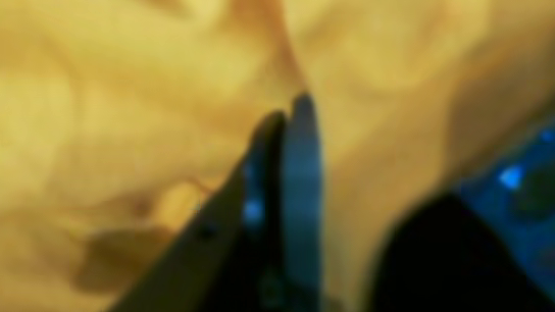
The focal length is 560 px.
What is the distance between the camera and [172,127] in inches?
4.49

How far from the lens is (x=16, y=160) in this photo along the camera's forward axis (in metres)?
0.126

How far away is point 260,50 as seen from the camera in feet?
0.345

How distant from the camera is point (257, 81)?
0.106m

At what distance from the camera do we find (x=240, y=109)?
10.8 centimetres

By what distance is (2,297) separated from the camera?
12.9cm

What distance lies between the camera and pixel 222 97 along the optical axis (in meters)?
0.109

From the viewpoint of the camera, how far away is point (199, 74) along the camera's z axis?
110 millimetres

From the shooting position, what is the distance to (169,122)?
0.375 feet
